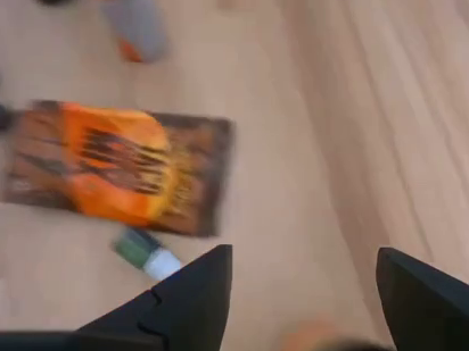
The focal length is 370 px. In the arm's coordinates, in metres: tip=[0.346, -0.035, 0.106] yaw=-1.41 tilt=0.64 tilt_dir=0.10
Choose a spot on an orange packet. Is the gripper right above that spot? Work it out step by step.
Orange packet: at (116, 166)
Where the gripper would land: (285, 281)
Error right in the picture ≈ -0.104 m
Error up in the picture ≈ 0.067 m
Picture right, in the arm's axes = (cos(yaw), sin(yaw)) = (cos(-1.41), sin(-1.41)) = (0.160, -0.987)
Picture up, in the arm's axes = (-sin(yaw), cos(yaw)) = (0.987, 0.160)
Move = error right * picture right + error up * picture up = -0.104 * (0.160, -0.987) + 0.067 * (0.987, 0.160) = (0.049, 0.113) m
New position = tip + move = (0.346, -0.035) + (0.049, 0.113) = (0.395, 0.078) m
Length of the move = sqrt(0.049^2 + 0.113^2) = 0.123 m
Lined up (within 0.02 m)? 0.123 >= 0.02, so no
